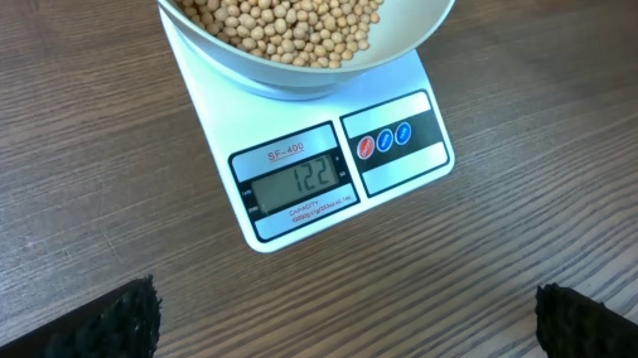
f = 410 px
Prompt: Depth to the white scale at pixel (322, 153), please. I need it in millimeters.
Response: approximately 256 millimeters

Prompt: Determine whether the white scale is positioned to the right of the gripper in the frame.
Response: no

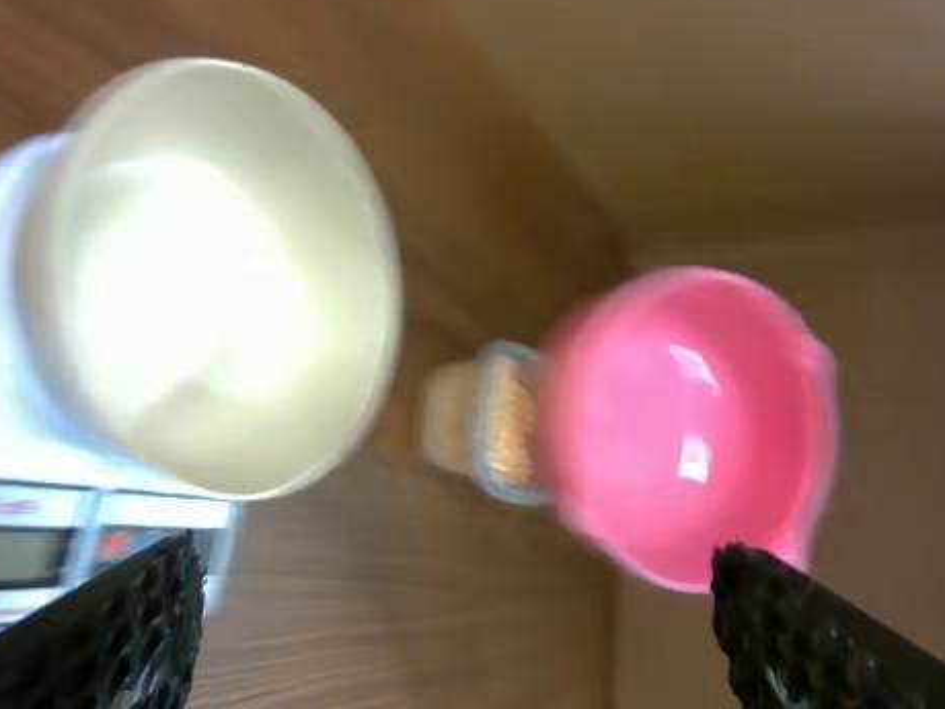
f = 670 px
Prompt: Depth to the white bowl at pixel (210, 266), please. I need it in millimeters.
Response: approximately 310 millimeters

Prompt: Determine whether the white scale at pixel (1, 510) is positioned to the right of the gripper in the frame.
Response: no

